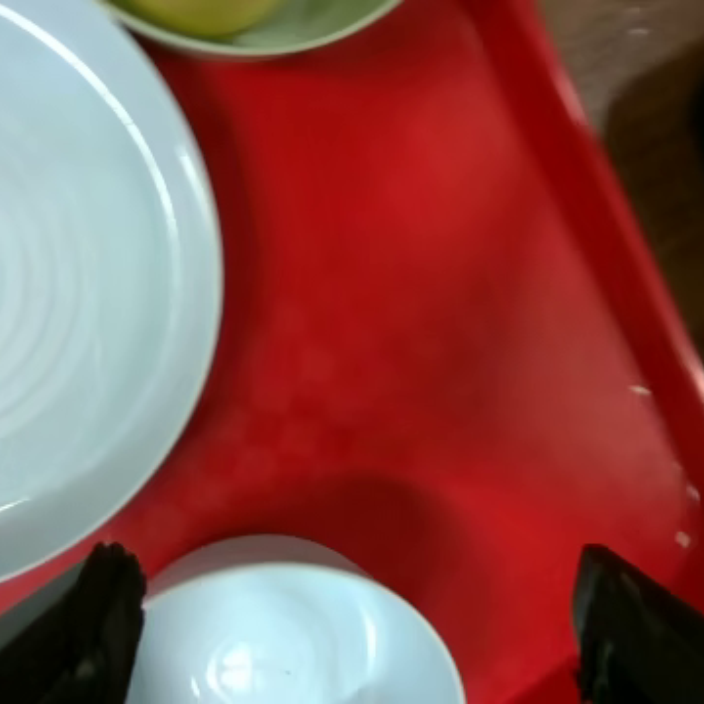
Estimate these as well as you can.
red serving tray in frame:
yes
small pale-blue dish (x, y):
(290, 636)
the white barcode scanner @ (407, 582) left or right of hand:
not in view
